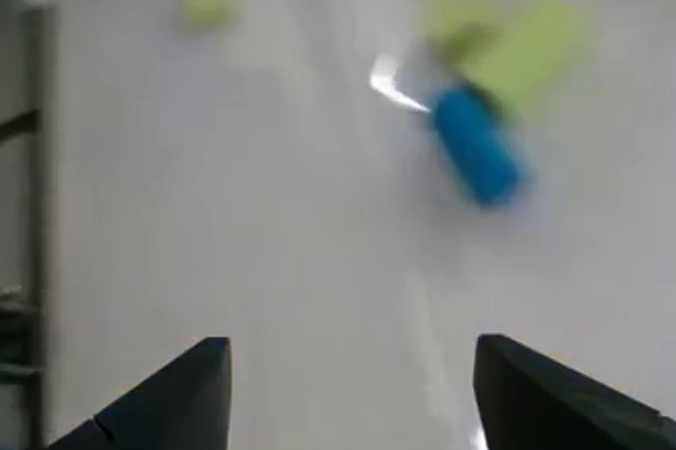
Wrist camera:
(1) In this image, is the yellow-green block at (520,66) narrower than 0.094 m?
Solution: Yes
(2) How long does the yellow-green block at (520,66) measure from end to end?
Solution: ~0.063 m
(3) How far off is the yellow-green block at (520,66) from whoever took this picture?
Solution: ~0.327 m
